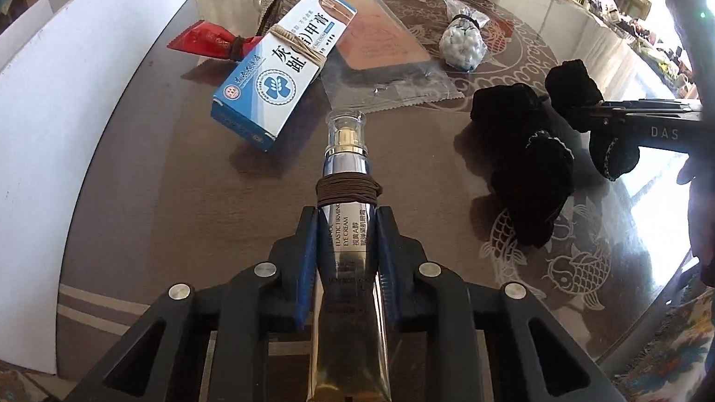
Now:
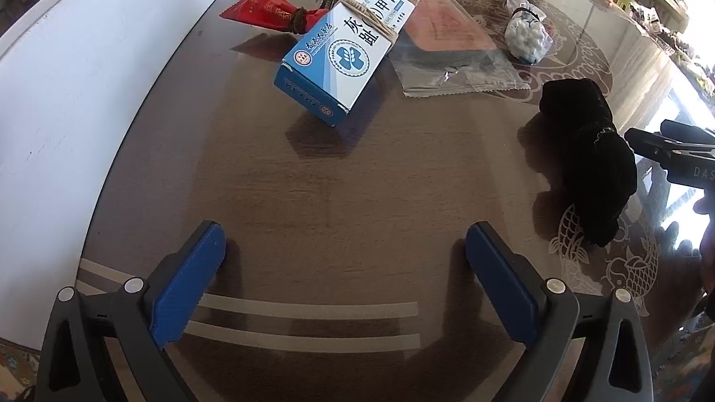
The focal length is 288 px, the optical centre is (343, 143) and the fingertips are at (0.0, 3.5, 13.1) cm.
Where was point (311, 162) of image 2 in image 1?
[250, 185]
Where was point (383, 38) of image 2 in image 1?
[311, 63]
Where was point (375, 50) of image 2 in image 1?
[302, 76]
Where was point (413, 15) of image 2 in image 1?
[345, 35]
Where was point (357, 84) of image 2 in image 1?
[283, 112]
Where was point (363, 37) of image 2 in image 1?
[291, 64]
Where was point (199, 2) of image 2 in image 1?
[149, 32]
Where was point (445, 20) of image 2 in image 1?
[379, 34]
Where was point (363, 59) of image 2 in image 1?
[290, 86]
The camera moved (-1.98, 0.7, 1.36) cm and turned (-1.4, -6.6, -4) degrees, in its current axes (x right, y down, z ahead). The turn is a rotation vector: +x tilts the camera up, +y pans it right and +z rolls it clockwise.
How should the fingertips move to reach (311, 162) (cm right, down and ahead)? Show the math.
Match in image 1: (250, 185)
Lens distortion: too large to triangulate
Estimated depth: about 14.2 cm
Right of the camera = (x - centre x) * depth / focal length = (311 - 343) * 14.2 / 288 = -1.6 cm
Down from the camera = (y - centre y) * depth / focal length = (162 - 143) * 14.2 / 288 = 0.9 cm
Offset = (right, down, depth) - fingertips = (-1.6, 0.9, 14.2) - (0.0, 3.5, 13.1) = (-1.6, -2.6, 1.1) cm
Is that point where the fingertips would close? no
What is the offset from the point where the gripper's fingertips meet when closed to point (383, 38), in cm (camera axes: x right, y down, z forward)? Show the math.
Match in image 1: (311, 63)
Lens distortion: too large to triangulate
Estimated depth: about 16.4 cm
Right of the camera: about 2.5 cm
Down from the camera: about -6.3 cm
Offset = (right, down, depth) - fingertips = (2.5, -6.3, 16.4) - (0.0, 3.5, 13.1) = (2.5, -9.8, 3.3) cm
Is that point where the fingertips would close? no
